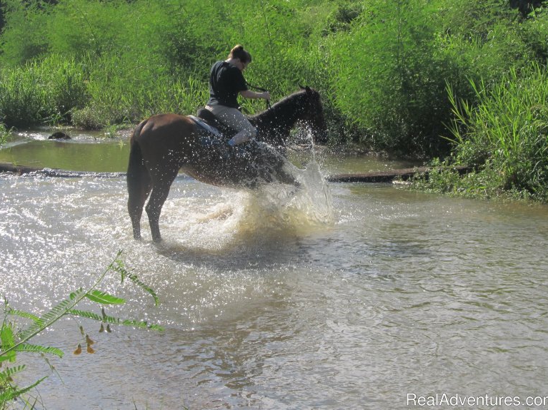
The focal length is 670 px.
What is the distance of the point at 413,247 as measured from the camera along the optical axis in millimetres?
6882

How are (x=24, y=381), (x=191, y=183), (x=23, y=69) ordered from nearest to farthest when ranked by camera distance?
(x=24, y=381) → (x=191, y=183) → (x=23, y=69)

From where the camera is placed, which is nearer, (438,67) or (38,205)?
(38,205)

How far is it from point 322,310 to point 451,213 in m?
3.71

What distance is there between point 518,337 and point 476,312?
1.62 ft

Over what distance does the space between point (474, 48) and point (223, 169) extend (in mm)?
6680

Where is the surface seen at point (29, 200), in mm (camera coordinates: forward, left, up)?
(8904, 3259, 67)

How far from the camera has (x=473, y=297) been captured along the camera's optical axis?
539 cm

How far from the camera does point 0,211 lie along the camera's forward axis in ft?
27.4

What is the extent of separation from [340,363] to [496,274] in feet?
7.48

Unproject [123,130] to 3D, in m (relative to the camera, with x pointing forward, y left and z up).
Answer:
(16.11, 3.61, 1.80)

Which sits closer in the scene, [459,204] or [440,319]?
[440,319]

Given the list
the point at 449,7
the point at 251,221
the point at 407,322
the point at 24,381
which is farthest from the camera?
the point at 449,7

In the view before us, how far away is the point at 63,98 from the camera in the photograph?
59.6 ft

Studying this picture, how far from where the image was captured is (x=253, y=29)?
13432 mm

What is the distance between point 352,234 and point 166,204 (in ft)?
8.98

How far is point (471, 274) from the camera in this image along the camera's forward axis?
5959 millimetres

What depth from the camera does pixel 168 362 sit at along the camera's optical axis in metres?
4.31

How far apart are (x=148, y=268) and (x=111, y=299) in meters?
4.13

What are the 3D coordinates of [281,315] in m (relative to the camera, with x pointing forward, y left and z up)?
(5.09, -0.05, -0.84)

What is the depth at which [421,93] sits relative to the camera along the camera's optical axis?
11592 mm

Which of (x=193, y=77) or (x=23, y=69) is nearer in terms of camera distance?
(x=193, y=77)

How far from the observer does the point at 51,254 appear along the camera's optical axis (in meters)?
6.57
